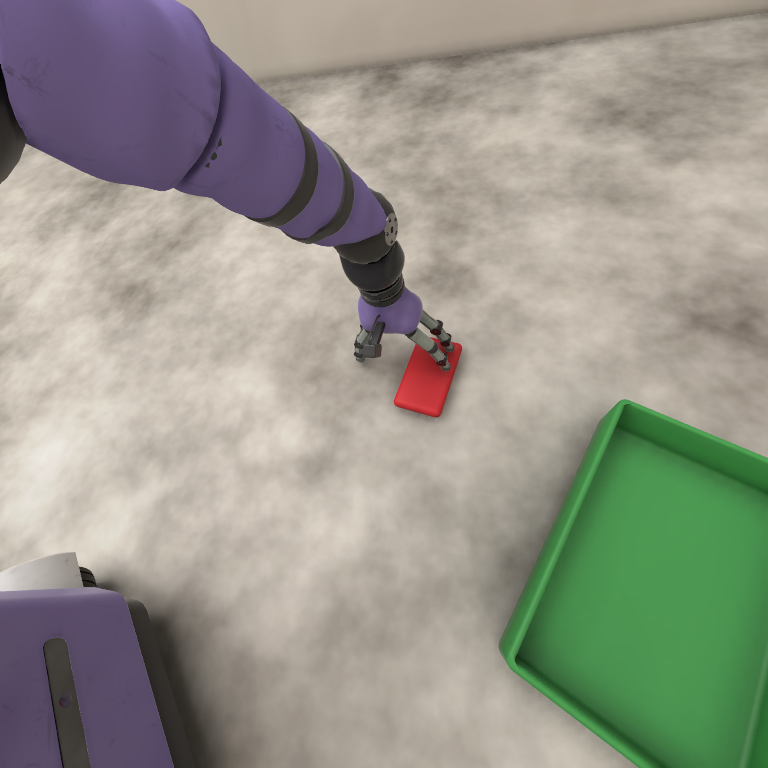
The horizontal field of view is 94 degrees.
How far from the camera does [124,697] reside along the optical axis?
357 mm

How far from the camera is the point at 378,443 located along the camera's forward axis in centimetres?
56.5

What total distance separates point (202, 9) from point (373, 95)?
22.67 inches

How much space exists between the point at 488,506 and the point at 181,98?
507 mm

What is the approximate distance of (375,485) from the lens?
53.6cm

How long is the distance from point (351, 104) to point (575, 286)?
88.7cm

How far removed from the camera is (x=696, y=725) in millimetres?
364

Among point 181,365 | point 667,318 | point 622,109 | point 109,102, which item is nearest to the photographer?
point 109,102

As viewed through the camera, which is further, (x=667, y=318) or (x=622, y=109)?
(x=622, y=109)

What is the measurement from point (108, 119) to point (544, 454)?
546 mm

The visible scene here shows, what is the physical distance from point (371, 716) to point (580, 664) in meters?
0.245

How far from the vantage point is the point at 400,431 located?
0.568 metres

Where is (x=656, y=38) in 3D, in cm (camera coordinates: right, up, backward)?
(72.4, 91.8, -95.2)

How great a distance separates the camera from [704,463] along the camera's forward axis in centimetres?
46.4

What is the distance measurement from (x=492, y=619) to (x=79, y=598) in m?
0.468

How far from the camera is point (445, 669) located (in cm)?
42.4

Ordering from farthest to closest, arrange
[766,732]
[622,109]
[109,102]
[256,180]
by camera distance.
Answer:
[622,109]
[766,732]
[256,180]
[109,102]

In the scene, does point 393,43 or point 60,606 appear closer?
point 60,606

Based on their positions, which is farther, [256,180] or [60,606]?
[60,606]

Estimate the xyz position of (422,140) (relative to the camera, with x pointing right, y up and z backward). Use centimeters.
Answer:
(9.8, 62.2, -91.6)

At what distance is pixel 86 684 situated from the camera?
335mm

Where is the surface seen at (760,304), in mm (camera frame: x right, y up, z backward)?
(595, 126, -566)

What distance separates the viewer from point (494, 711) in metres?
0.400
